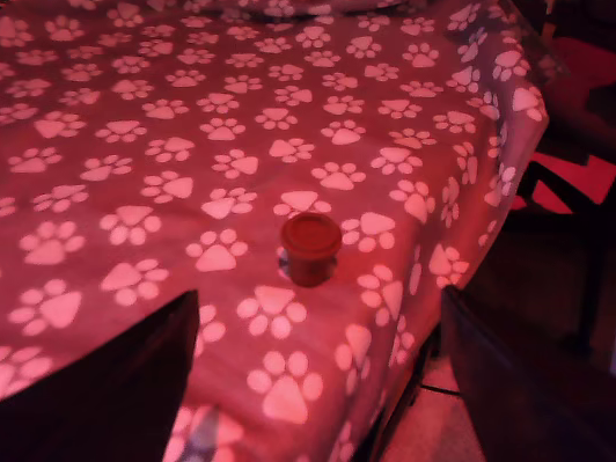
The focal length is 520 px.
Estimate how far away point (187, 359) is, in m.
0.12
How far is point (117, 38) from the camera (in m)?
0.50
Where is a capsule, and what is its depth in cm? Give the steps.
Pixel: (310, 247)
Opposite edges: (310, 213), (310, 287)
Size in the image = 287 - 213 = 74 px
Actual size: about 3.7 cm
Depth = focal length * actual size / size in the image = 520 * 3.7 / 74 = 26.0 cm
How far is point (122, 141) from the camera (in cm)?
36.5
